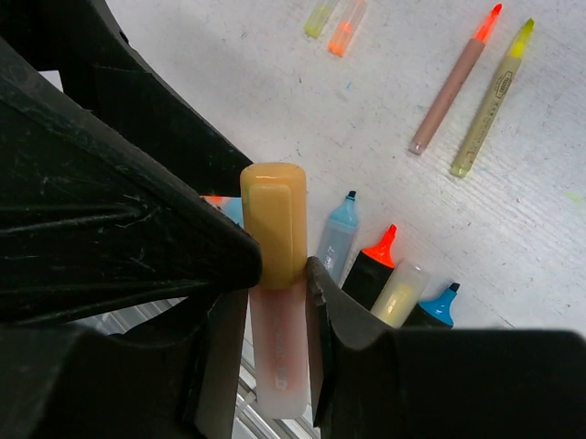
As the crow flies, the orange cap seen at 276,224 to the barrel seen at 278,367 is 2.8 inches.
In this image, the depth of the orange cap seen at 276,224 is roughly 4.9 inches.
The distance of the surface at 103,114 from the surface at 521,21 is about 10.1 inches.
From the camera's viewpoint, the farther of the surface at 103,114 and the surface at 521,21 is the surface at 521,21.
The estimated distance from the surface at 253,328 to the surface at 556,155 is 8.7 inches.
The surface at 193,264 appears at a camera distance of 3.7 inches.
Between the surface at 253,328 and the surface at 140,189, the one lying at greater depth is the surface at 253,328.
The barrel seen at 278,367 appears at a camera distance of 6.2 inches.
